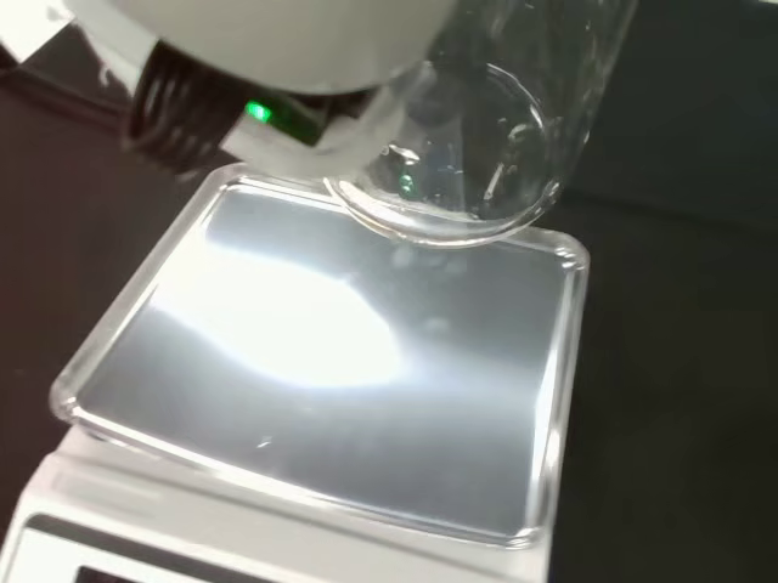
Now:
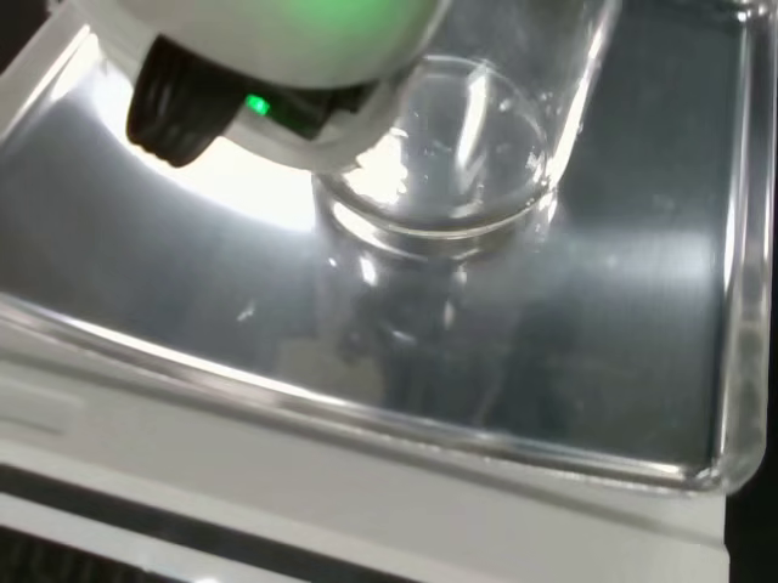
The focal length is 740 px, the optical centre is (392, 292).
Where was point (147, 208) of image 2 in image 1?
[205, 377]
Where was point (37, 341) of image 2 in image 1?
[132, 459]
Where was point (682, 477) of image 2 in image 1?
[509, 541]
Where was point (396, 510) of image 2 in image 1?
[348, 564]
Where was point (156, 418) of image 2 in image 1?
[204, 507]
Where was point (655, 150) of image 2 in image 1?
[511, 347]
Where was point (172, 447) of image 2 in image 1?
[214, 525]
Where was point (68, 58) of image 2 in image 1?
[157, 283]
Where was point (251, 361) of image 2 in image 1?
[265, 471]
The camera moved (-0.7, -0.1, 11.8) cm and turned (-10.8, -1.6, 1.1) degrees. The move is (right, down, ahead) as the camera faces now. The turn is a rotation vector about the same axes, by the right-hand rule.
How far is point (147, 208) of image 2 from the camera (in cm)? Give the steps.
In image 1: (205, 377)
Lens distortion: small
Corrected for the turn = (205, 377) rotated by (10.8, 1.6, -1.1) degrees = (228, 240)
Shift in x = 228 − 147 = 81 px
Pixels from centre = 228 − 392 = -164 px
Depth = (focal length × move right − pixels from centre × move ahead) / shift = (740 × (-0.7) − (-164) × 11.8) / 81 = (-518 − (-1935.2)) / 81 = 1417.2 / 81 = 17.5 cm
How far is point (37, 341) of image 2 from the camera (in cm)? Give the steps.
In image 1: (132, 459)
Lens distortion: small
Corrected for the turn = (132, 459) rotated by (10.8, 1.6, -1.1) degrees = (163, 320)
Shift in x = 163 − 37 = 126 px
Pixels from centre = 163 − 392 = -229 px
Depth = (focal length × move right − pixels from centre × move ahead) / shift = (740 × (-0.7) − (-229) × 11.8) / 126 = (-518 − (-2702.2)) / 126 = 2184.2 / 126 = 17.3 cm
